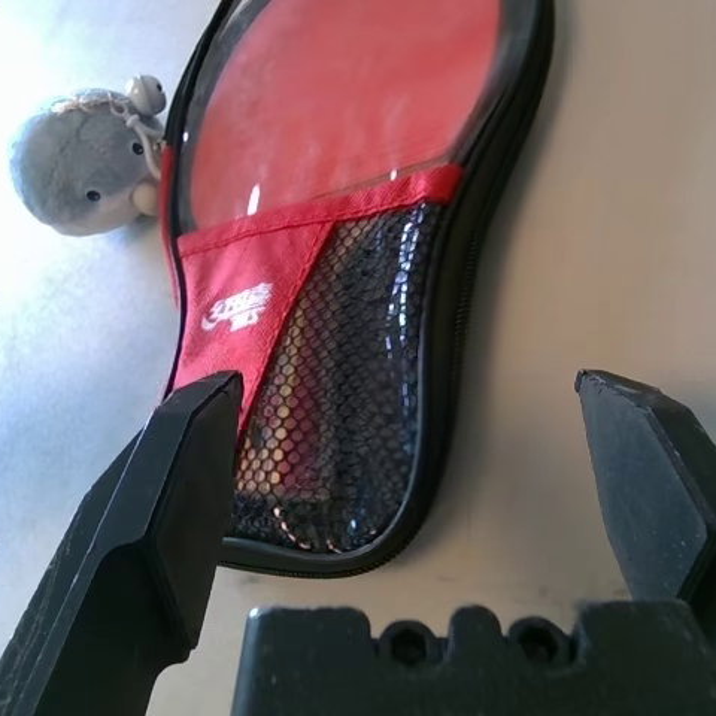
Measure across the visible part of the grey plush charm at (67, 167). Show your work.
Physical size: about 7.2 cm
Edges: (13, 182), (160, 144)
Size in pixels = sqrt((160 - 13)^2 + (182 - 144)^2) = 152 px
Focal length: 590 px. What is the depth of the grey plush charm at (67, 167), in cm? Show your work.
Depth = focal length * physical size / size in pixels = 590 * 7.2 / 152 = 27.9 cm
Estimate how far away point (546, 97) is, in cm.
19.5
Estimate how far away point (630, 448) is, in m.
0.10
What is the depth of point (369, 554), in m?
0.16
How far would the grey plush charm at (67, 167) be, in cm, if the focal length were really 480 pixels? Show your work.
Depth = focal length * physical size / size in pixels = 480 * 7.2 / 152 = 22.7 cm
